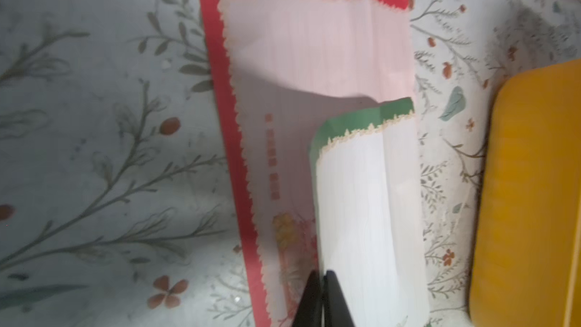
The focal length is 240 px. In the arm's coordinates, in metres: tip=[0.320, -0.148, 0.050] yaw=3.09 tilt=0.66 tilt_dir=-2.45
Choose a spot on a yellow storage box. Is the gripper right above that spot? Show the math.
Yellow storage box: at (562, 205)
Spot straight below the gripper: (291, 250)
Offset right in the image ≈ 0.163 m
Offset up in the image ≈ 0.011 m
Image right, in the arm's axes = (cos(yaw), sin(yaw)) = (cos(3.09), sin(3.09)) = (-0.999, 0.052)
Image up, in the arm's axes = (-sin(yaw), cos(yaw)) = (-0.052, -0.999)
Move = offset right × image right + offset up × image up = 0.163 × (-0.999, 0.052) + 0.011 × (-0.052, -0.999) = (-0.163, -0.003) m
Goal = tip + move = (0.320, -0.148) + (-0.163, -0.003) = (0.157, -0.151) m
Distance to move = √((-0.163)² + (-0.003)²) = 0.163 m
Lined up (within 0.02 m)? 0.163 ≥ 0.02, so no
